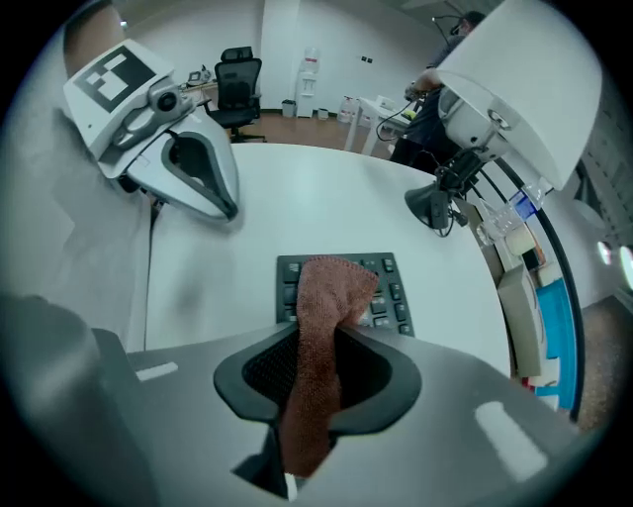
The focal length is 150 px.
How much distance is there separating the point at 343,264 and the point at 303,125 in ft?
9.825

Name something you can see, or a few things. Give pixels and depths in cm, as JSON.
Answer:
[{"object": "cloth", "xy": [331, 296], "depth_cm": 10.8}]

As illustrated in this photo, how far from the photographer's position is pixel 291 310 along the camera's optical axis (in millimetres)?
120

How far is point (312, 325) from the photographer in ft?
0.321

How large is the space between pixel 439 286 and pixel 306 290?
19.1cm

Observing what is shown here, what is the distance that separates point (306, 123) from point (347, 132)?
0.764m

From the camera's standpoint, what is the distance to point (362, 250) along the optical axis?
180 mm

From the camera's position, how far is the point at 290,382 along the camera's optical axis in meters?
0.081

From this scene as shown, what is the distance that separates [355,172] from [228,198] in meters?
0.232

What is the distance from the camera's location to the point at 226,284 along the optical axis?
0.137m

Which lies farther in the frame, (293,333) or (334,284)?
(334,284)

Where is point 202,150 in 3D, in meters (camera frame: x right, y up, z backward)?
(-0.109, 0.097, -0.106)

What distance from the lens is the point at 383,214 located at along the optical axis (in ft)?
0.712

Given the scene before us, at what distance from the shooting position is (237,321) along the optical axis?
0.123 metres

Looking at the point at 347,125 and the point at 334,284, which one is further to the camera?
the point at 347,125

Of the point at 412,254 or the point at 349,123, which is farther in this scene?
the point at 349,123

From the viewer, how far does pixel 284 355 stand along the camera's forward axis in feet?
0.249

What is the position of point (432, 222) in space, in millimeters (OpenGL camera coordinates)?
(199, 50, -215)
